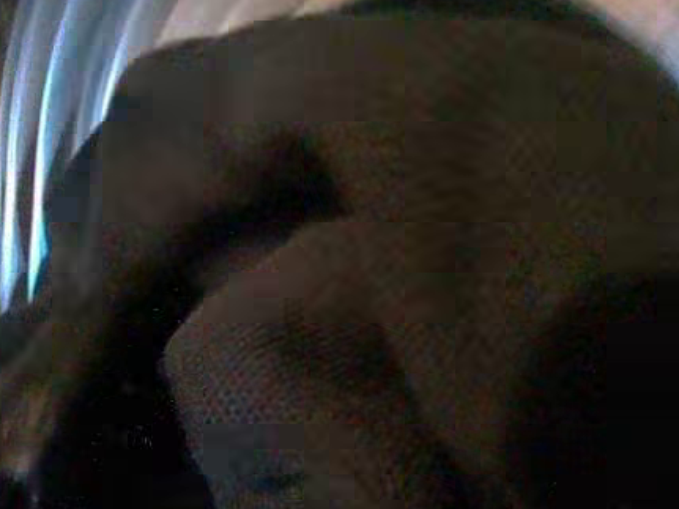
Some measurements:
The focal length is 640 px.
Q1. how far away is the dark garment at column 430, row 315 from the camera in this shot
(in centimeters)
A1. around 5.6 cm

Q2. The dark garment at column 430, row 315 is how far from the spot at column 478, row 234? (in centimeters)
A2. around 0.9 cm

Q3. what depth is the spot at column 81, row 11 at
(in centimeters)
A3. around 40.8 cm

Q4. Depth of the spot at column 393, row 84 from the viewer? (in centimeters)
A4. around 5.9 cm

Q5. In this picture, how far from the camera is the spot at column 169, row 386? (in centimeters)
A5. around 6.3 cm

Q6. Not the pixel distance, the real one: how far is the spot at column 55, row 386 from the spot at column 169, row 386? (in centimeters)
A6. around 1.1 cm

